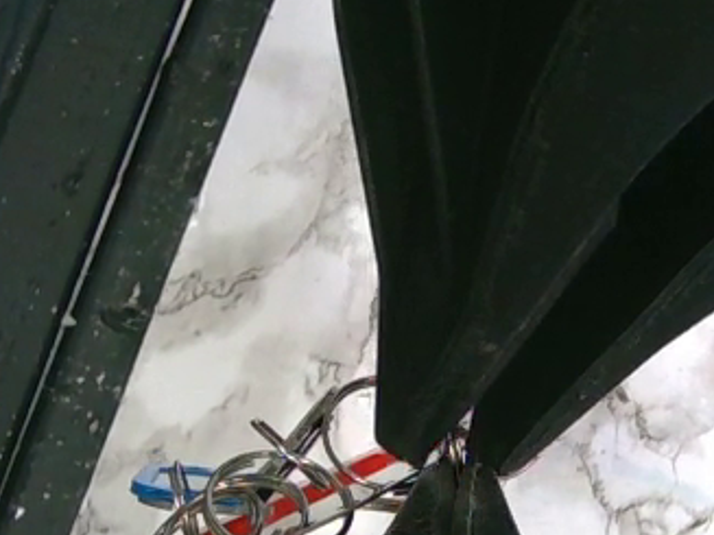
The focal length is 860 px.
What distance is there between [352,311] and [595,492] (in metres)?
0.127

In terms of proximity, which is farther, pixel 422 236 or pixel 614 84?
pixel 422 236

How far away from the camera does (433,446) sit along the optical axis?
13.4 cm

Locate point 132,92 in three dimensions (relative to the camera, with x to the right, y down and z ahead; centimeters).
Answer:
(-8.5, -6.6, 35.7)

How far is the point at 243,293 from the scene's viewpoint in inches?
13.64

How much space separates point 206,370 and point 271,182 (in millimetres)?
78

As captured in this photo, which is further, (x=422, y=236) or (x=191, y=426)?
(x=191, y=426)

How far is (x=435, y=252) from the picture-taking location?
0.125m

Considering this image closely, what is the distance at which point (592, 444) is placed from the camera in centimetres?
35.0

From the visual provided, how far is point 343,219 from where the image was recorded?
35.5cm

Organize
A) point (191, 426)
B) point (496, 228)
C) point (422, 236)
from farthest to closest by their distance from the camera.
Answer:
point (191, 426), point (422, 236), point (496, 228)

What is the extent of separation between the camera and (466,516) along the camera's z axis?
11.4 cm

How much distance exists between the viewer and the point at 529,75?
0.348ft

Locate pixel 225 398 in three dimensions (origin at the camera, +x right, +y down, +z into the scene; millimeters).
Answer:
(-50, 51, 339)

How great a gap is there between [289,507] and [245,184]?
0.199 m

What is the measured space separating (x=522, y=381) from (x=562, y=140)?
5.6 centimetres

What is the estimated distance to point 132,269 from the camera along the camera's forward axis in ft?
1.136
